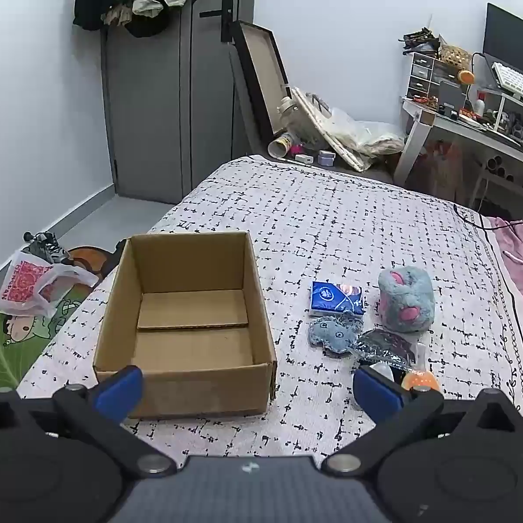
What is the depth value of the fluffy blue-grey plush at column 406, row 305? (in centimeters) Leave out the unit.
35.2
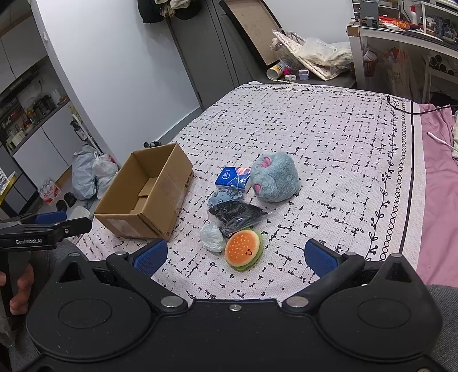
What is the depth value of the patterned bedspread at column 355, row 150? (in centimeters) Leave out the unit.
39.0
